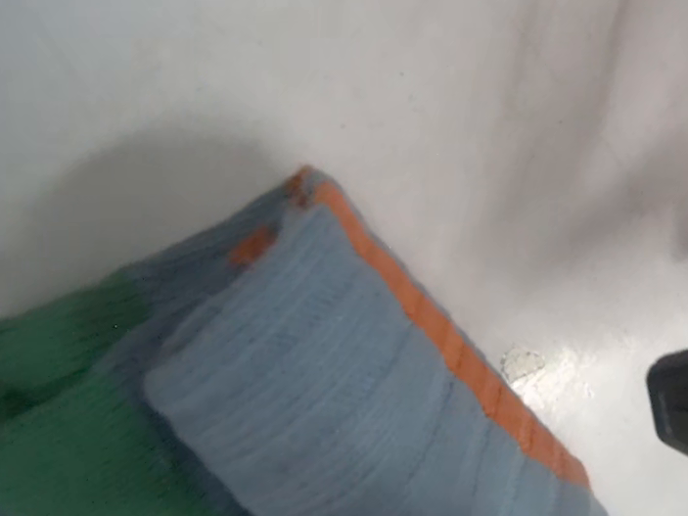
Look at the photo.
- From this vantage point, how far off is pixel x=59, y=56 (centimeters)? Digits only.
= 13.0
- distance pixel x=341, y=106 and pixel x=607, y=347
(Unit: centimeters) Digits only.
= 8.2
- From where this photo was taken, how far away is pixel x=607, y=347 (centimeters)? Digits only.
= 15.3
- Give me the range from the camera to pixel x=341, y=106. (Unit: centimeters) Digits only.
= 13.8
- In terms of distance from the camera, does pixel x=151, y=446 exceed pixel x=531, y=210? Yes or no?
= No.
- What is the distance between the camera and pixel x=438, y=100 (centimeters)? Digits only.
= 14.1
